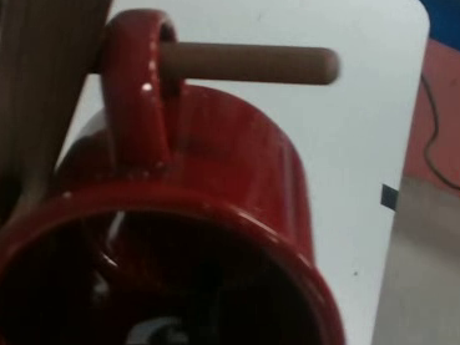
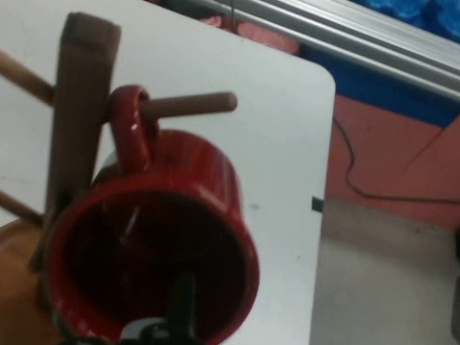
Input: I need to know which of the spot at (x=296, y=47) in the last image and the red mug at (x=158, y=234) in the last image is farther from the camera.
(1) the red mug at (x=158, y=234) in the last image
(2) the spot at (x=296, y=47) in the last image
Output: 2
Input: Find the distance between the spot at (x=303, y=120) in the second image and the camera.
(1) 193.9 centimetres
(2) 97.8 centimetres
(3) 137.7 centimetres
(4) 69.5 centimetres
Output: 4
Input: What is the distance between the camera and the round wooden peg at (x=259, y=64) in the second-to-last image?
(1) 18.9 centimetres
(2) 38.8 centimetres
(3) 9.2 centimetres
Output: 1
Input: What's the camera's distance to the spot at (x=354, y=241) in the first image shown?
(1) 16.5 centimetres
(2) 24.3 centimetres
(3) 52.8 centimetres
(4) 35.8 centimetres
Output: 3
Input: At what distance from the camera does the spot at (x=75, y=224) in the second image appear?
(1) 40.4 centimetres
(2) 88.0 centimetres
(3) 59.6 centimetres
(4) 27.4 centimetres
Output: 4
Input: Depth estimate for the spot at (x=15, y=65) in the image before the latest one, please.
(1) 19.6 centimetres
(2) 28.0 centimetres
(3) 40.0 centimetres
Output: 1
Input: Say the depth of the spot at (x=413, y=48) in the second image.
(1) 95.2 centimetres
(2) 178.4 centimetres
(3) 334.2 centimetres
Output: 1
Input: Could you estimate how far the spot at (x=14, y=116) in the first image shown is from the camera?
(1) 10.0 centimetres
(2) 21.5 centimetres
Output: 2
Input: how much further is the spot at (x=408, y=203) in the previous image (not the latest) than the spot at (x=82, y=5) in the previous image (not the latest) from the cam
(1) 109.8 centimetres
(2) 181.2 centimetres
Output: 1
